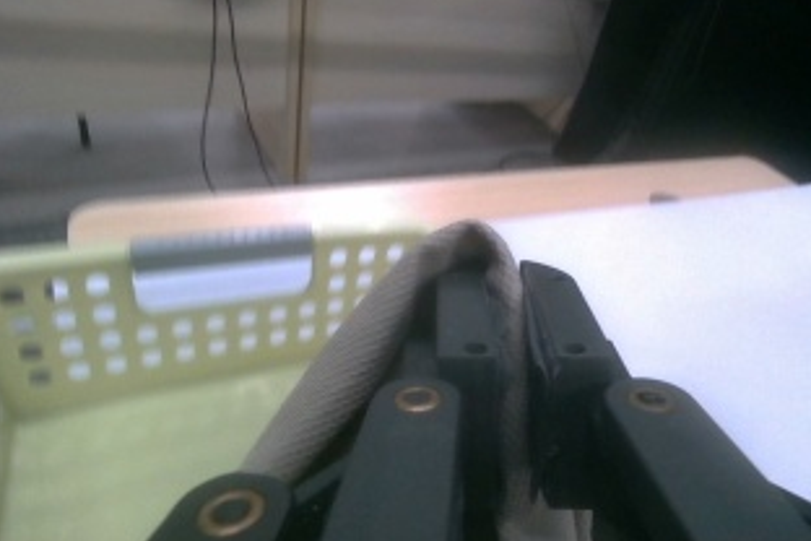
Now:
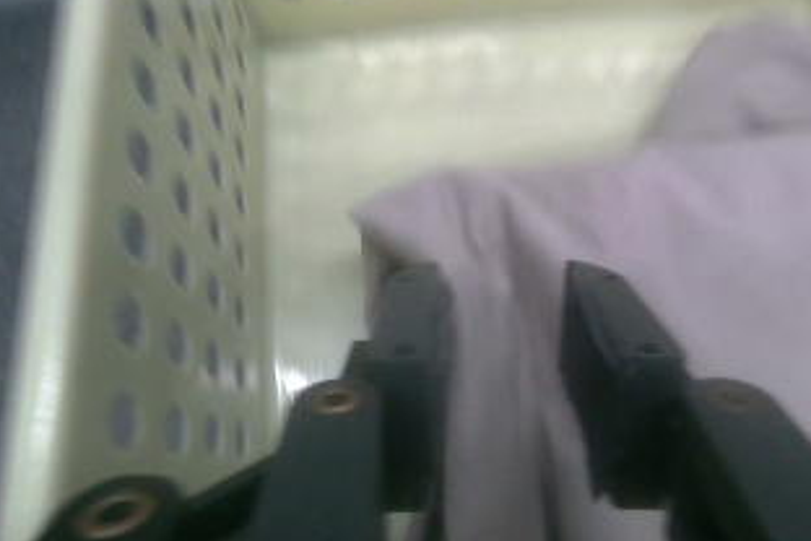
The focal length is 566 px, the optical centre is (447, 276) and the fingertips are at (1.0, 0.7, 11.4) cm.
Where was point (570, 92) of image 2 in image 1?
[256, 422]
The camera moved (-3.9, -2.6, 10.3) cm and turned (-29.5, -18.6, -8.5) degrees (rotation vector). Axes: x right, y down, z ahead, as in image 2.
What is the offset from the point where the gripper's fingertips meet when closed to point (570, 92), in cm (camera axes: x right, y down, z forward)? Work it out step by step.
In image 1: (256, 422)
Lens distortion: small
With the camera's turn undone = (256, 422) rotated by (29.5, 18.6, 8.5) degrees = (452, 107)
Parallax in x = 452 - 570 = -118 px
Pixels from centre = 452 - 447 = 5 px
Depth = (focal length * move right - pixels from centre * move ahead) / parallax = (566 * (-3.9) - 5 * 10.3) / (-118) = (-2207.4 - 51.5) / (-118) = -2258.9 / (-118) = 19.1 cm
Right of the camera = (x - centre x) * depth / focal length = (570 - 447) * 19.1 / 566 = 4.2 cm
Down from the camera = (y - centre y) * depth / focal length = (92 - 276) * 19.1 / 566 = -6.2 cm
Offset = (right, down, depth) - fingertips = (4.2, -6.2, 19.1) - (1.0, 0.7, 11.4) = (3.2, -6.9, 7.7) cm
Between the fingers? no
